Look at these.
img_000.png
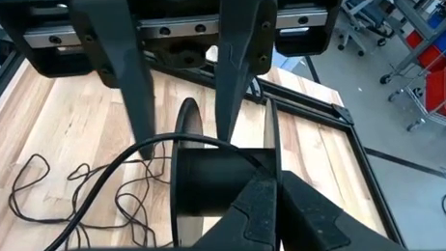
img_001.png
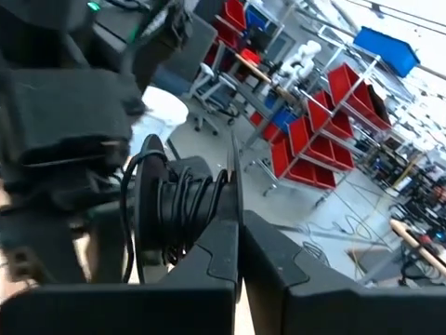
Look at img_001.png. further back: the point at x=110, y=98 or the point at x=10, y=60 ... the point at x=10, y=60
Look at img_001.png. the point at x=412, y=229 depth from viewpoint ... 7.6 feet
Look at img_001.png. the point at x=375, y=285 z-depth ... 9.6 feet
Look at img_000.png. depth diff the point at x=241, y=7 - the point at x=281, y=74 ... -2.3 feet
